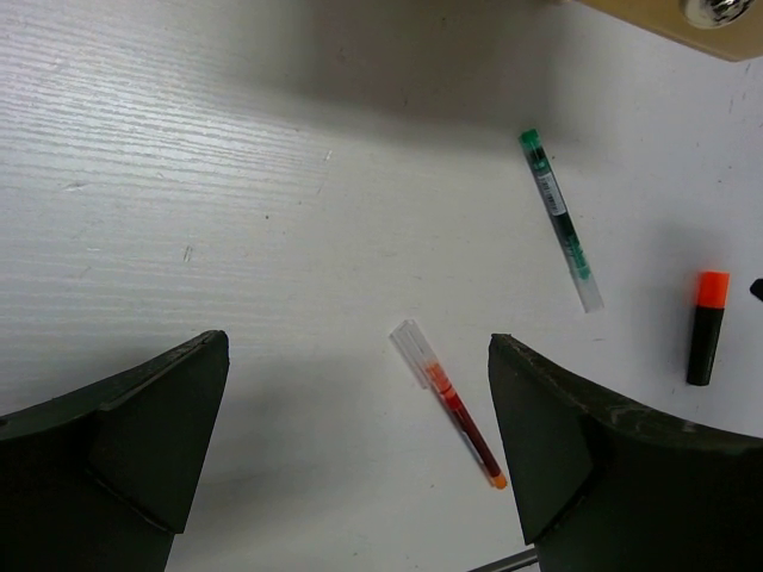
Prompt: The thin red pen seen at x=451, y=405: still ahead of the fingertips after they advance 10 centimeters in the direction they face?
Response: no

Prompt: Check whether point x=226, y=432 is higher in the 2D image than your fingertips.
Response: no

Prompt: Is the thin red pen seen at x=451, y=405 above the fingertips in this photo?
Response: no

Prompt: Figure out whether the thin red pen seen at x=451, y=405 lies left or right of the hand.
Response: right

